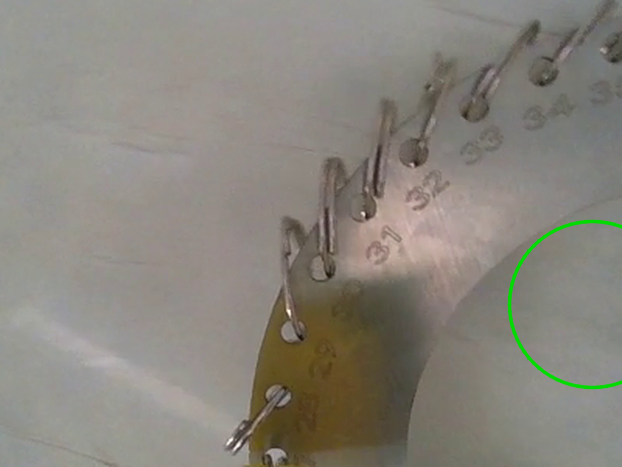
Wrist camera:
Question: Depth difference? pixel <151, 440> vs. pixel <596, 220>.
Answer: ~1.0 in

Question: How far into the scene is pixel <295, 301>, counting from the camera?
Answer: ~4.4 in

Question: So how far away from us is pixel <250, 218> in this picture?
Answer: ~5.2 in

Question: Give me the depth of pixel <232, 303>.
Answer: ~5.4 in

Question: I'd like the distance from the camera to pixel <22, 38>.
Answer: ~5.2 in

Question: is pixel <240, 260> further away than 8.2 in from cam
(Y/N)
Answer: N

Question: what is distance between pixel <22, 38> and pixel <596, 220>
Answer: ~4.9 in

